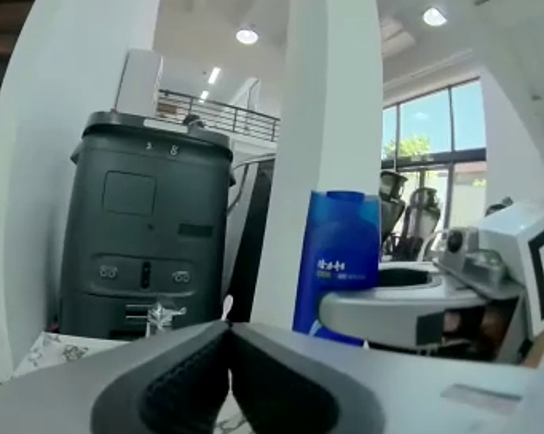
Q1. Point column 157, row 150 or point column 388, row 133: which one is farther away from the camera?
A1. Point column 388, row 133.

Q2. Point column 133, row 211 or point column 273, row 66: which one is farther away from the camera?
A2. Point column 273, row 66.

Q3. Point column 77, row 29 or point column 264, row 126: which one is farther away from the camera?
A3. Point column 264, row 126.

Q4. What's the depth of point column 409, row 19 in this frame?
A4. 3.69 m.

